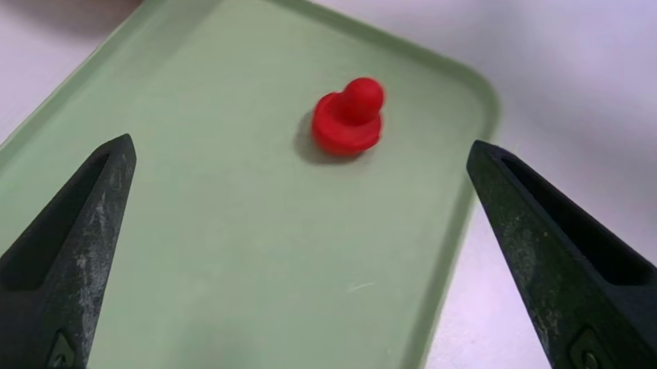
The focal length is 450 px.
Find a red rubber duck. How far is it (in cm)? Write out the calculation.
Pixel: (346, 125)
Edges: (344, 155), (350, 82)
Size in the image = sqrt((350 - 344)^2 + (155 - 82)^2) = 73 px
True size ≈ 4.5 cm
Distance = focal length * true size / size in the image = 450 * 4.5 / 73 = 27.7 cm
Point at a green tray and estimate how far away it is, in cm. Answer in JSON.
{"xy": [287, 247], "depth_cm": 26.2}
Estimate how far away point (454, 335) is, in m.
0.245
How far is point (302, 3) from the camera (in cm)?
35.2
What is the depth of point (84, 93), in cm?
30.6
